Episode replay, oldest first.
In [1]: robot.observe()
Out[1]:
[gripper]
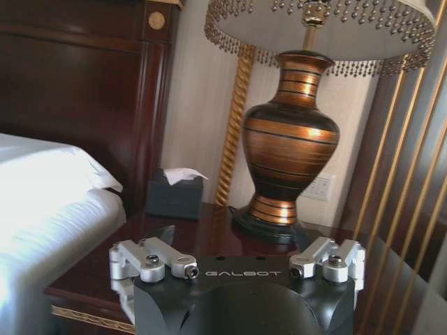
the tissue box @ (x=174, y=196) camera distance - 0.681m.
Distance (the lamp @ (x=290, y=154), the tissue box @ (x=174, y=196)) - 0.302m.
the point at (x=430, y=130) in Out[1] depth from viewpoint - 0.780m.
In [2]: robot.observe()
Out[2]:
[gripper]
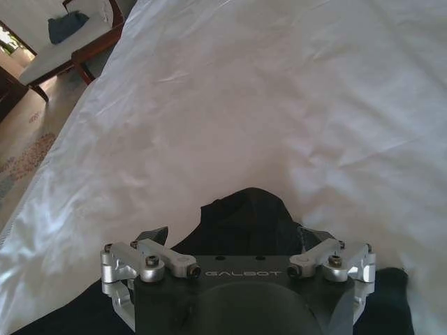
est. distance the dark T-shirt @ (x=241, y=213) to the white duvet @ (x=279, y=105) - 0.177m.
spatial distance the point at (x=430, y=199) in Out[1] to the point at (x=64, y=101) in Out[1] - 1.164m.
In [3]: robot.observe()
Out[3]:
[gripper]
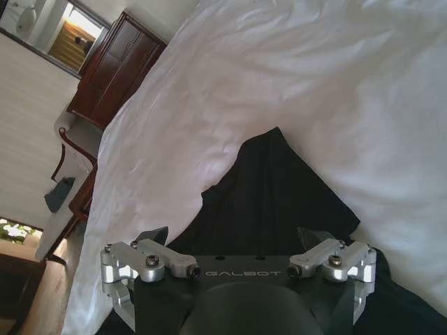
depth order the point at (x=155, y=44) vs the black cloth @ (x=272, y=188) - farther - The point at (x=155, y=44).
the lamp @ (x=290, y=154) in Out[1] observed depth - 0.553m.
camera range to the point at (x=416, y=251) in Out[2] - 0.231m.
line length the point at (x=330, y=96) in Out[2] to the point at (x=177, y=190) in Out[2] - 0.254m.
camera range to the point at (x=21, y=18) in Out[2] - 3.185m.
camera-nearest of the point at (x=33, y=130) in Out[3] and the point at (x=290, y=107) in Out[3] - The point at (x=290, y=107) in Out[3].
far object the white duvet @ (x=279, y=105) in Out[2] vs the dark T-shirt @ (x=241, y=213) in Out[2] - The white duvet.
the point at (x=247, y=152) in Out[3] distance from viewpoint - 0.406m.
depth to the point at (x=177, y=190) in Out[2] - 0.411m.
